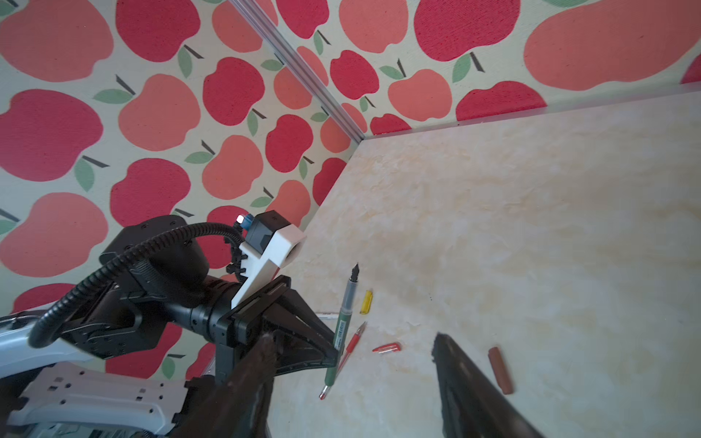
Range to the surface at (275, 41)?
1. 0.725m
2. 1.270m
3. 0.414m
1.

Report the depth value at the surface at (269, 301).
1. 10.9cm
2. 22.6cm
2.

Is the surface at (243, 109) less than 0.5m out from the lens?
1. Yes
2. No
2.

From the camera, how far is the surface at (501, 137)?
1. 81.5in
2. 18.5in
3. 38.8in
2.

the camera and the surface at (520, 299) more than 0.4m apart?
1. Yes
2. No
2.

